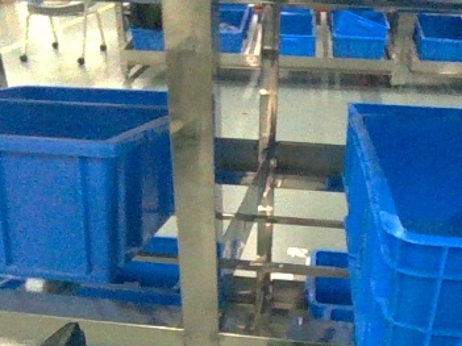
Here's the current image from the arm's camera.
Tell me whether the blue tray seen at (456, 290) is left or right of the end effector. Right.
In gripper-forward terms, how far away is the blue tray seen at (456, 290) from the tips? About 228 millimetres.
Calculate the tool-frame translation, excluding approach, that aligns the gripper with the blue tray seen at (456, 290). Right: 131 millimetres, down: 167 millimetres.
